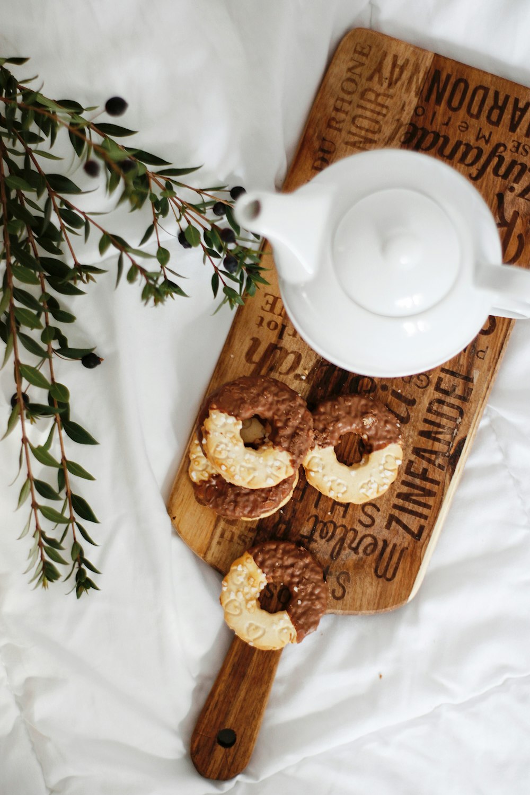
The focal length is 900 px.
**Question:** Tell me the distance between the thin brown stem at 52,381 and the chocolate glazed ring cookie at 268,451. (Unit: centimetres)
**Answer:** 14.4

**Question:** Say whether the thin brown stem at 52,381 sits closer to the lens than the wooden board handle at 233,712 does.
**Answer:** yes

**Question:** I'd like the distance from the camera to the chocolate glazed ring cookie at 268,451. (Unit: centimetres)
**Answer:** 57.7

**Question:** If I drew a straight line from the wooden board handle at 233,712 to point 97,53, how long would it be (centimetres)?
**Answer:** 43.5

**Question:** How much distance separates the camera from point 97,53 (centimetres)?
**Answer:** 57.0

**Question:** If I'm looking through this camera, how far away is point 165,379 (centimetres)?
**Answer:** 60.8

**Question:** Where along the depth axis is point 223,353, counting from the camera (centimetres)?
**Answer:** 61.0

